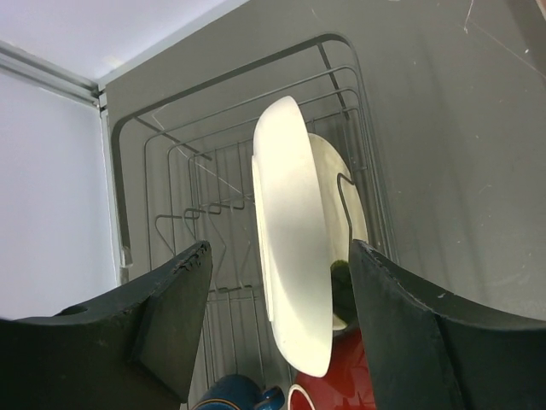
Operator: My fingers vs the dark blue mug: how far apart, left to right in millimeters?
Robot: Left: 41 millimeters.
